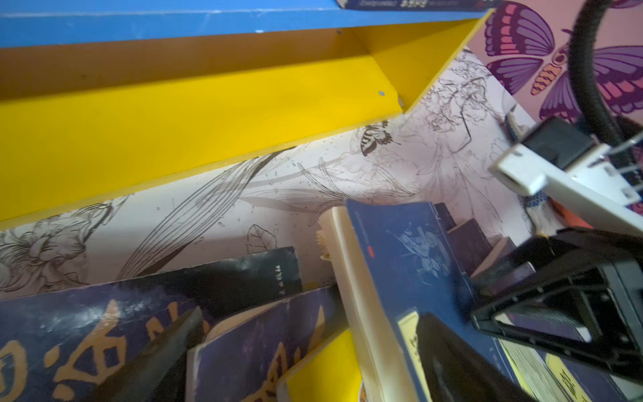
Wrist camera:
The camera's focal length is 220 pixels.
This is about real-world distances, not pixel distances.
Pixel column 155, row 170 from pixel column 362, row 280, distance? 0.204 meters
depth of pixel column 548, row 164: 0.151 meters
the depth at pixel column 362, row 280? 0.141 meters
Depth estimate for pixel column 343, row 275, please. 0.143 meters
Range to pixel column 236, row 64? 0.286 meters
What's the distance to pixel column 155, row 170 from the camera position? 0.211 meters
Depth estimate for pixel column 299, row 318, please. 0.136 meters
